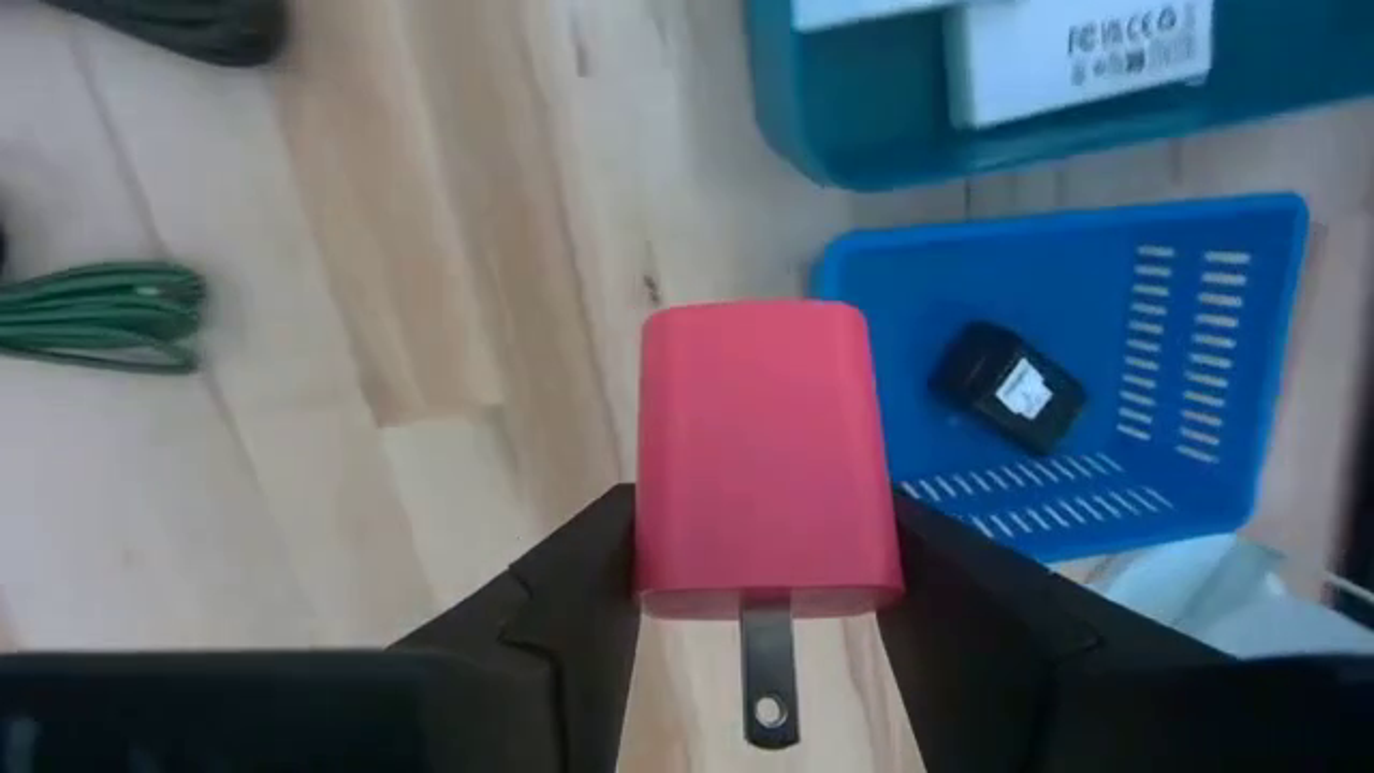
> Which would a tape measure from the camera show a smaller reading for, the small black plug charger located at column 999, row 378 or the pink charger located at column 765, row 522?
The pink charger.
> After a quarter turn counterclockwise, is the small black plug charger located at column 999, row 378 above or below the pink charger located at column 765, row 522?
Above.
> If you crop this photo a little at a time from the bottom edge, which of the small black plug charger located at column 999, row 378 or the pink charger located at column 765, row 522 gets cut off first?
The pink charger.
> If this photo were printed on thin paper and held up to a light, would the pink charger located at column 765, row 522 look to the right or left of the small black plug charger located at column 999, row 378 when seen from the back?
Right.
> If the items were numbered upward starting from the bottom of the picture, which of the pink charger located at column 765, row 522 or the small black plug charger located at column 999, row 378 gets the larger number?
The small black plug charger.
